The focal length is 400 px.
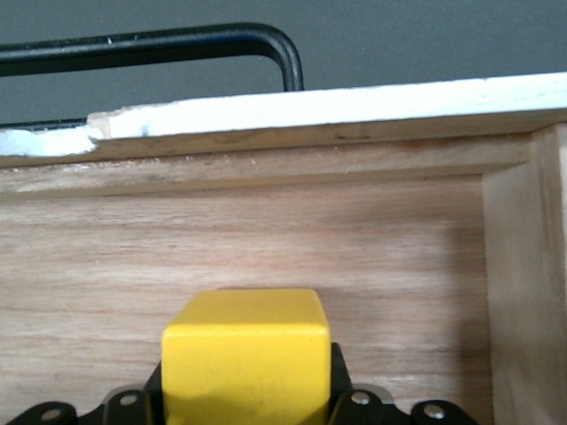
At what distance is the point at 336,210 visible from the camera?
0.559ft

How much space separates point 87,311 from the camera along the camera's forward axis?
0.568 ft

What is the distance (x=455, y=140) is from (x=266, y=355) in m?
0.09

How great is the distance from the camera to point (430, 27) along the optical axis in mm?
278

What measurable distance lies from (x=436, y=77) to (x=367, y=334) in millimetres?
194

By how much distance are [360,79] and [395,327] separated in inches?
7.06

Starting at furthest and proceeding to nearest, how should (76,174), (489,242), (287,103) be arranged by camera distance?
(489,242) > (76,174) > (287,103)

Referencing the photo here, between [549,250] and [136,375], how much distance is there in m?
0.17

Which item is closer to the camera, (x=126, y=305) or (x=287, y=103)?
(x=287, y=103)

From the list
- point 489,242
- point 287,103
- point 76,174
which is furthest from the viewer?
point 489,242

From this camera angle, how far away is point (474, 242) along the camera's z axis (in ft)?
0.55

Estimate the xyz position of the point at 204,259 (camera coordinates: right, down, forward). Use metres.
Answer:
(-0.034, 0.020, 0.172)

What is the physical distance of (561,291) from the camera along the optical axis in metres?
0.12

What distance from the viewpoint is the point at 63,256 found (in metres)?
0.17

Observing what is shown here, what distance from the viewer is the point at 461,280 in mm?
169

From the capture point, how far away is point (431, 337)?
0.557ft

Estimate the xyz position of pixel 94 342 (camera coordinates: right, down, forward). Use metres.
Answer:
(-0.084, 0.058, 0.173)

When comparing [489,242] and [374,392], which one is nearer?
[374,392]

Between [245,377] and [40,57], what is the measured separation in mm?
130

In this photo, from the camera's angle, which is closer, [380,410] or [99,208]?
[380,410]

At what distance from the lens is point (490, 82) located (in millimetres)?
101

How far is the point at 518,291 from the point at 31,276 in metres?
0.20

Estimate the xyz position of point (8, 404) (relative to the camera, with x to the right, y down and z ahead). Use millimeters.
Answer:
(-125, 88, 174)
